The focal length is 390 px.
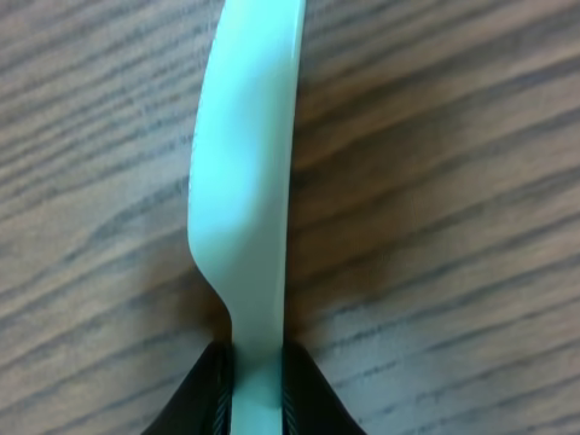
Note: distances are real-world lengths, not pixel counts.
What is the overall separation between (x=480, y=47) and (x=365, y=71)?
0.022 m

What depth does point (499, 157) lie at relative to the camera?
0.086 m

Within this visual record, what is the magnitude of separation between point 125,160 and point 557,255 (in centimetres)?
9.8

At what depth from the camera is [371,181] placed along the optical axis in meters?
0.086

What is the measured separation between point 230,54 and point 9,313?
8.3 cm

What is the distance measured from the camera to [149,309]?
0.304ft

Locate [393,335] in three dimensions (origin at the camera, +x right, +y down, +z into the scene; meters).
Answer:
(0.024, 0.028, 0.096)

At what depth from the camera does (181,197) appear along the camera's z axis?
86 mm

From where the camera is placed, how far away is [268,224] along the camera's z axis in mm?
87

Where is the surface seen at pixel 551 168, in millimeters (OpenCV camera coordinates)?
(54, -10, 87)

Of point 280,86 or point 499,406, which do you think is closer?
point 280,86

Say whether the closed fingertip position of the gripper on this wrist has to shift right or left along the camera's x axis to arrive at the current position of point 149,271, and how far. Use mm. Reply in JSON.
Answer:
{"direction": "left", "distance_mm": 24}

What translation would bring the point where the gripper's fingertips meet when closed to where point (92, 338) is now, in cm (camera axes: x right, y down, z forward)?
(-4.1, -0.4, 0.0)

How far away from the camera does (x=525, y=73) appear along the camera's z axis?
0.267 feet

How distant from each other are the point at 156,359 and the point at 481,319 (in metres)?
0.079

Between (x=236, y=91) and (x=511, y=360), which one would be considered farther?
(x=511, y=360)

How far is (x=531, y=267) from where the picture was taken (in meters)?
0.093

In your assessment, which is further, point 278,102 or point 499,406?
point 499,406

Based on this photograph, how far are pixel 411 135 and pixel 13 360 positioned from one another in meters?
0.112

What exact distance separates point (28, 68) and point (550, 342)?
5.24 inches

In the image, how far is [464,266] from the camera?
0.092 meters

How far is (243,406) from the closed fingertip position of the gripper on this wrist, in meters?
0.013

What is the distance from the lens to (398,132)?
0.275ft

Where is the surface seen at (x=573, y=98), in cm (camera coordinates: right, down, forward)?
(5.6, -2.4, 8.3)
